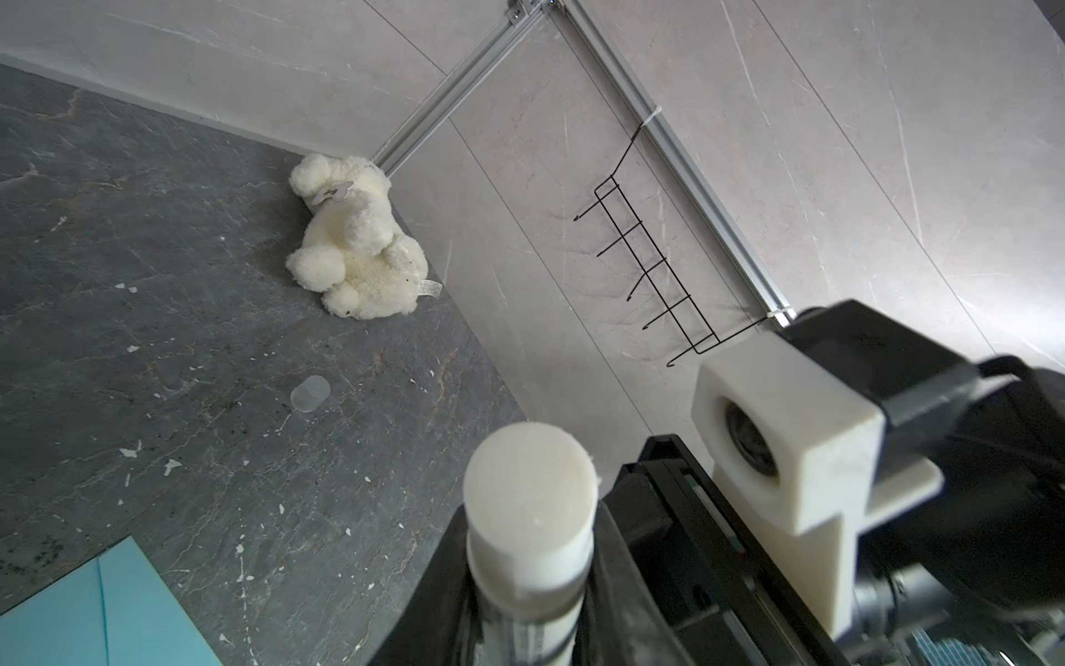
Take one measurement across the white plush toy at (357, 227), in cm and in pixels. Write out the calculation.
True size ≈ 20.8 cm
Edge pixels: (354, 317), (361, 158)
Apparent size = sqrt((361 - 354)^2 + (317 - 158)^2) = 159 px
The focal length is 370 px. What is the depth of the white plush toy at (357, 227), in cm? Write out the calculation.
Depth = focal length * true size / apparent size = 370 * 20.8 / 159 = 48.4 cm
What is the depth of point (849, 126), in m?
0.573
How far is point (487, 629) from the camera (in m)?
0.072
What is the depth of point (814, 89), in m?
0.580
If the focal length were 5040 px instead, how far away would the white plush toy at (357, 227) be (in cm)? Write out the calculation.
Depth = focal length * true size / apparent size = 5040 * 20.8 / 159 = 659.3 cm
